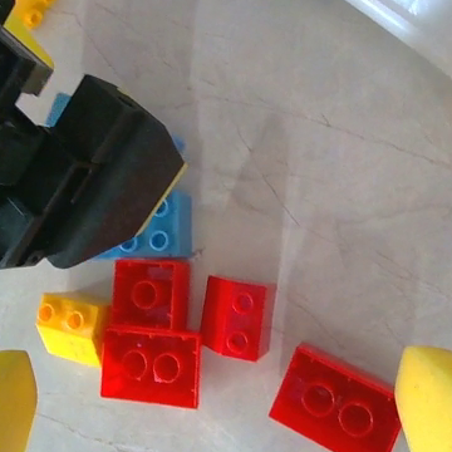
Q1. Left or right: which direction should I push the red bricks to widen its gap from the photo's centre line?
A1. Left

Q2. Tapping the red bricks on its left edge sends it which way, away from the centre or toward the centre of the image?
A2. Toward the centre

